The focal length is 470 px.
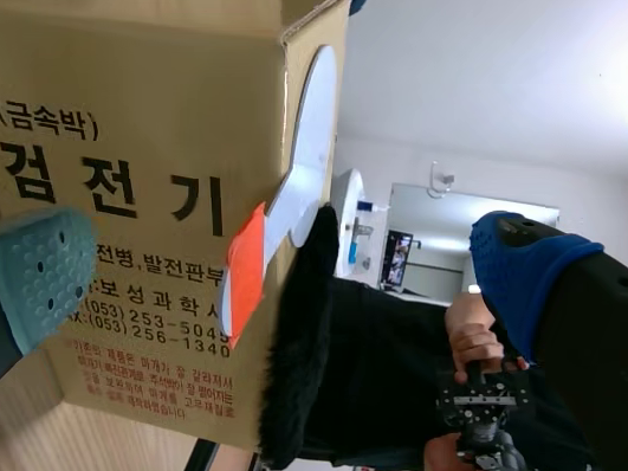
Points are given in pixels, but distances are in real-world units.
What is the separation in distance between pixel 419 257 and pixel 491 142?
33.02 inches

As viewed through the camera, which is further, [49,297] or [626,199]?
[626,199]

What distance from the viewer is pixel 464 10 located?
128.7cm

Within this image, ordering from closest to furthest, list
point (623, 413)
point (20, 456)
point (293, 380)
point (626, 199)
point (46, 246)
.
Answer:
point (623, 413) → point (46, 246) → point (293, 380) → point (20, 456) → point (626, 199)

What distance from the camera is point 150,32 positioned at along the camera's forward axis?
0.362ft

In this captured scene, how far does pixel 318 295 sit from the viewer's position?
171 mm

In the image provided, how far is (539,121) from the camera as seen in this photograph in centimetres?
182.1

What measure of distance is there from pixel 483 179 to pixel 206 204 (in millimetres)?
2408

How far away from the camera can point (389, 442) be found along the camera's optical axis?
78.2 cm

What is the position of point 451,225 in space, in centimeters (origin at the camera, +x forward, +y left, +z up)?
(253.2, -75.5, 5.6)

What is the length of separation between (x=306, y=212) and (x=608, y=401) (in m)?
0.108

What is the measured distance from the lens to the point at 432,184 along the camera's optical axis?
2.434 metres

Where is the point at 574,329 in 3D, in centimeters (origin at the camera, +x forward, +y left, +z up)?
(8.3, -4.7, -1.7)

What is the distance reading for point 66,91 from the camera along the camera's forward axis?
0.411 feet

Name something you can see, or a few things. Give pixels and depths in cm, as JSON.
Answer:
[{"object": "white paddle", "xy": [316, 111], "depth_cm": 14.6}, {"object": "cardboard box", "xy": [118, 111], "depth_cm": 12.5}]

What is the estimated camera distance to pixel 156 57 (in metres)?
0.113

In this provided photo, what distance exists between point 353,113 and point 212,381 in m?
2.100

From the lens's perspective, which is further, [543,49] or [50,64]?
[543,49]
